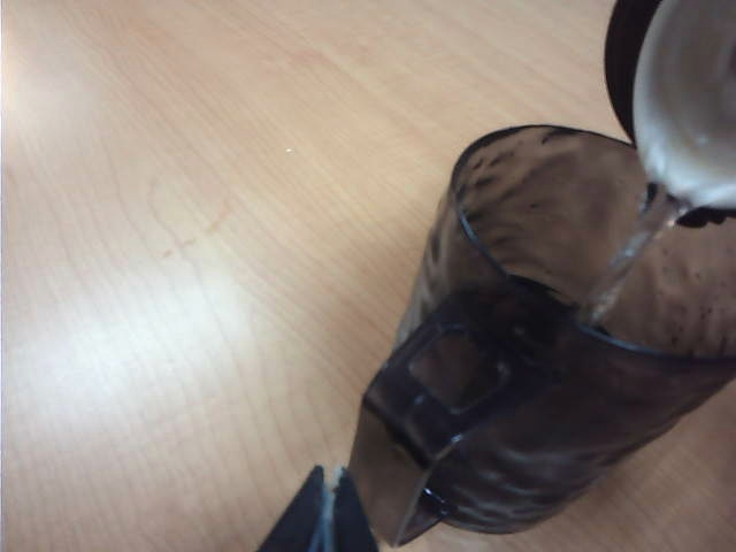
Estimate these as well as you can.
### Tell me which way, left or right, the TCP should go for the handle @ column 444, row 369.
right

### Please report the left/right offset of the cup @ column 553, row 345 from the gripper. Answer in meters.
right 0.041 m

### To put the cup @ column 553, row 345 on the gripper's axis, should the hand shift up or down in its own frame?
up

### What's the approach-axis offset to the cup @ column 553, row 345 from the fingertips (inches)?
0.5 in

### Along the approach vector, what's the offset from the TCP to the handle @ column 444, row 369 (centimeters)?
1.2 cm

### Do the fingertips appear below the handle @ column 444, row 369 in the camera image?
yes

